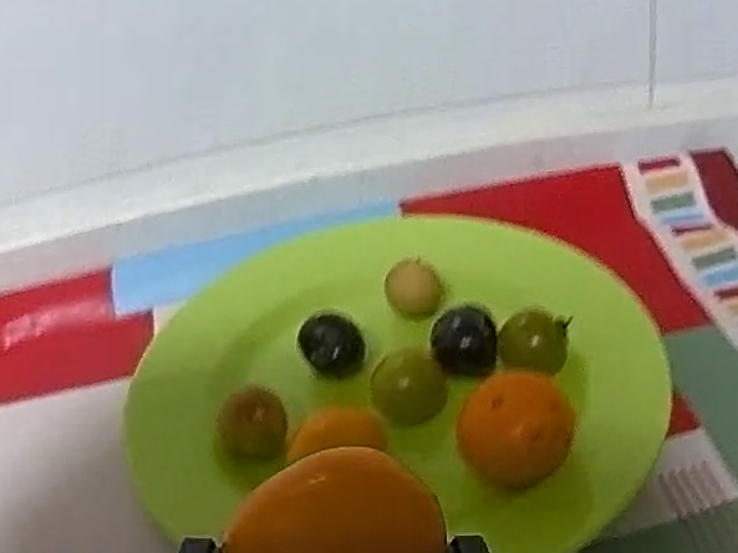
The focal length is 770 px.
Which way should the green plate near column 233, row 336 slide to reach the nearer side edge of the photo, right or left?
left
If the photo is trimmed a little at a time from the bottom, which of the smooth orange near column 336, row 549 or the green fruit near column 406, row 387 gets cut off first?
the smooth orange
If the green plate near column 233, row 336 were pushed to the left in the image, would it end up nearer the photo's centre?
no
